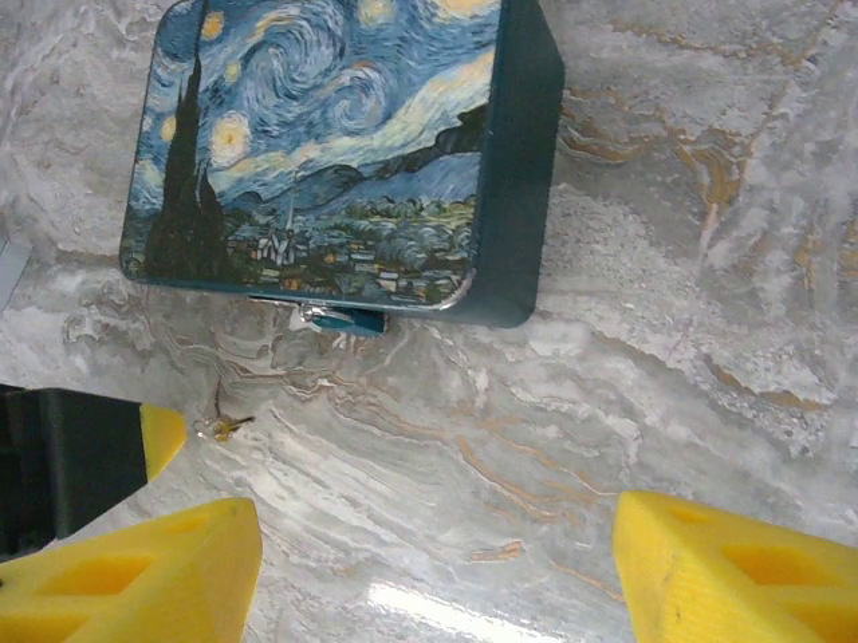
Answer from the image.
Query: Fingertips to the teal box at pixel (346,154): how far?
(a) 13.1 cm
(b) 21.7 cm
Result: (a) 13.1 cm
